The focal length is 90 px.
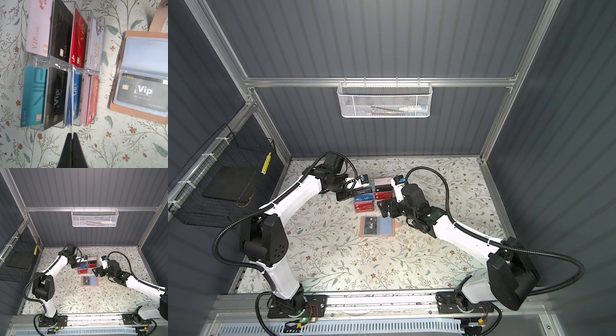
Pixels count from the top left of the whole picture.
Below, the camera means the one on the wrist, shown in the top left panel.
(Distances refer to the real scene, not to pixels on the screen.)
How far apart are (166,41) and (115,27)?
0.317 ft

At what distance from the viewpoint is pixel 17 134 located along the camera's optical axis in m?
0.25

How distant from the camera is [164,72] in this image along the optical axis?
195 mm

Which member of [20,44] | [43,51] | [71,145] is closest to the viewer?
[71,145]

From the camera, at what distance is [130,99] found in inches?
7.96

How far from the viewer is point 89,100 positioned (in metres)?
0.17

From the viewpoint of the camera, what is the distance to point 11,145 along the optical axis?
0.26 metres

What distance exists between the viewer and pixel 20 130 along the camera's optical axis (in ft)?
0.82

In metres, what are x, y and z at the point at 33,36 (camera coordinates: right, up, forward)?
(-0.075, 0.065, 0.129)

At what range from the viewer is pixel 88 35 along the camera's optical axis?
20.6 cm

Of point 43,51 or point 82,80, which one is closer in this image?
point 43,51

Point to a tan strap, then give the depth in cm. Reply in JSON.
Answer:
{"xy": [161, 15], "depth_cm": 19.6}

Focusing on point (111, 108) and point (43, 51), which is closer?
point (43, 51)

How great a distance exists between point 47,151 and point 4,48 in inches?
12.14

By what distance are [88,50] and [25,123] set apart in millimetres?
153

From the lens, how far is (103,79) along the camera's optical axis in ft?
0.73

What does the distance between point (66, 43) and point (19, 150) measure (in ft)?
1.01

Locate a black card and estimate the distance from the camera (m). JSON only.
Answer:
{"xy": [144, 93], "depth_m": 0.199}

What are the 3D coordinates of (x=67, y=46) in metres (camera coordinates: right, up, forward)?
(-0.032, 0.065, 0.170)
